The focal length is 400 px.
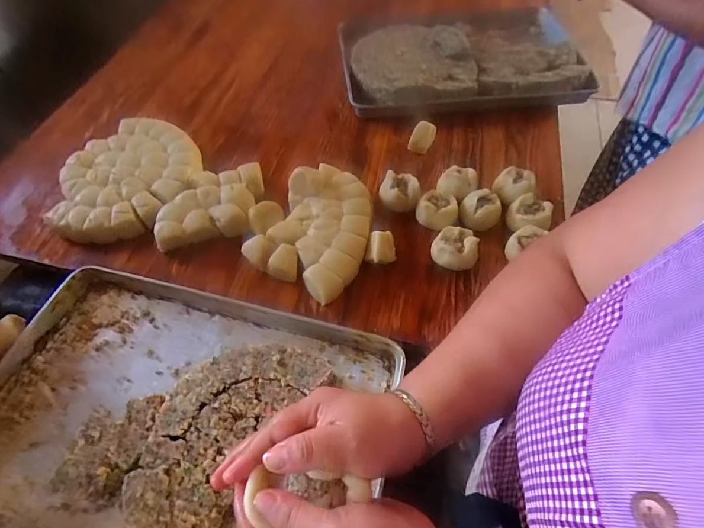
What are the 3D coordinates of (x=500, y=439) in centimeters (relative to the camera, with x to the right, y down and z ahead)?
(14.4, 17.0, 38.6)

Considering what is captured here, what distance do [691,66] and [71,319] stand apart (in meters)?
1.196

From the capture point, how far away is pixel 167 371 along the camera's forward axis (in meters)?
0.666

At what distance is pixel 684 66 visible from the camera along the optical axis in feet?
2.404

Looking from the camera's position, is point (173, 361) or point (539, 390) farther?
point (173, 361)

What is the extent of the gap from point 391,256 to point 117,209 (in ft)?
1.729

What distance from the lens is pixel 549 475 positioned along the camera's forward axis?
0.802 feet

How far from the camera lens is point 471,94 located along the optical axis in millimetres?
925

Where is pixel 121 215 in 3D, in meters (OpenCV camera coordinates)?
(-0.432, -0.091, 0.746)

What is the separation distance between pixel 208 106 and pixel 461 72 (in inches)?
25.66

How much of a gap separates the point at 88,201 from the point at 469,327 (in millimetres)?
776

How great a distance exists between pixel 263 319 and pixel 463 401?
1.449 ft

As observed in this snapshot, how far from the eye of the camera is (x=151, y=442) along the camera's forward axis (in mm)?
556

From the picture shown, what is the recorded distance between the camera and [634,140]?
0.892m

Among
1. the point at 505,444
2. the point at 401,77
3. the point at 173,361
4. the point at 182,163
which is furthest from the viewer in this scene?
the point at 401,77

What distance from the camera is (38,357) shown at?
0.659 m

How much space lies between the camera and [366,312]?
67.6cm

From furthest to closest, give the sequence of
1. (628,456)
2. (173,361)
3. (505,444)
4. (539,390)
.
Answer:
(173,361) > (505,444) > (539,390) > (628,456)

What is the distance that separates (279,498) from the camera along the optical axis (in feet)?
0.896

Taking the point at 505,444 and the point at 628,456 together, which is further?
the point at 505,444

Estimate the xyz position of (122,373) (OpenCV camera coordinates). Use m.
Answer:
(-0.381, 0.181, 0.661)

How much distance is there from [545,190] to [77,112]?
118.0cm

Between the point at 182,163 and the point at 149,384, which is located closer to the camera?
the point at 149,384
